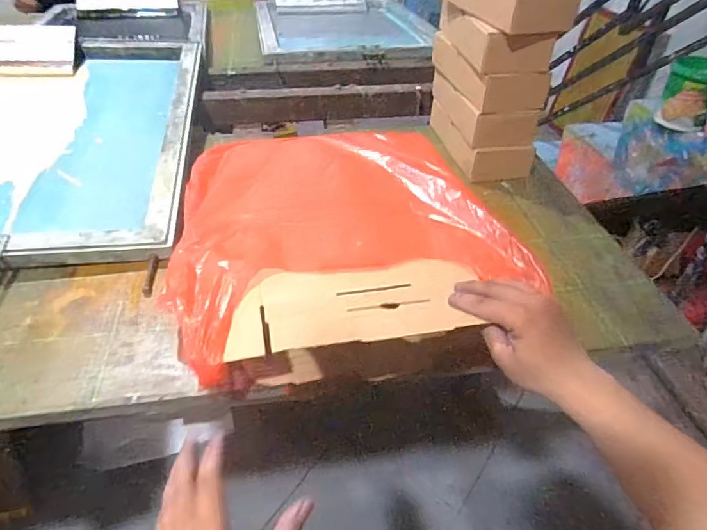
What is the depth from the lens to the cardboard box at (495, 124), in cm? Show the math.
Edges: (432, 93), (536, 131)
Actual span across the view: about 19.9 cm
Span in the image = sqrt((536 - 432)^2 + (131 - 93)^2) = 111 px
Focal length: about 480 px
Distance = focal length * actual span / span in the image = 480 * 19.9 / 111 = 86.1 cm
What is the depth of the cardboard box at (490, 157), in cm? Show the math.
Edges: (430, 126), (531, 168)
Actual span across the view: about 20.2 cm
Span in the image = sqrt((531 - 430)^2 + (168 - 126)^2) = 109 px
Distance = focal length * actual span / span in the image = 480 * 20.2 / 109 = 89.0 cm
